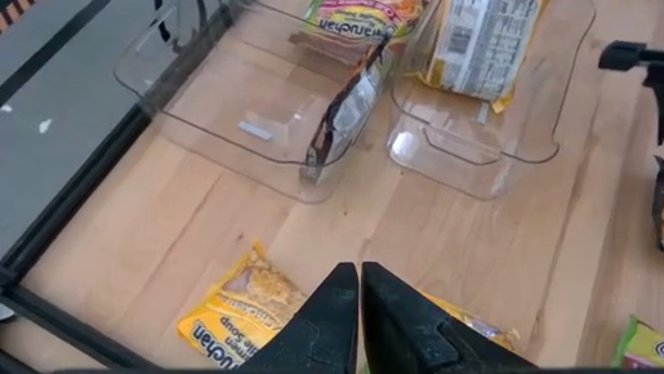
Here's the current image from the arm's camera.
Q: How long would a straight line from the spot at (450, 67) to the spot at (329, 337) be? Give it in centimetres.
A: 49.7 cm.
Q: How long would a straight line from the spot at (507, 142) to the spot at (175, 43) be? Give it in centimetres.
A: 42.7 cm.
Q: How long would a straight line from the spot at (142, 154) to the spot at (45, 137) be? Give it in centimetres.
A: 130.9 cm.
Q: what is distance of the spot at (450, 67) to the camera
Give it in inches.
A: 20.0 in.
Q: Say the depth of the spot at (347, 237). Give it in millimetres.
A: 453 mm.
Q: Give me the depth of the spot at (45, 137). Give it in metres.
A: 1.499 m.
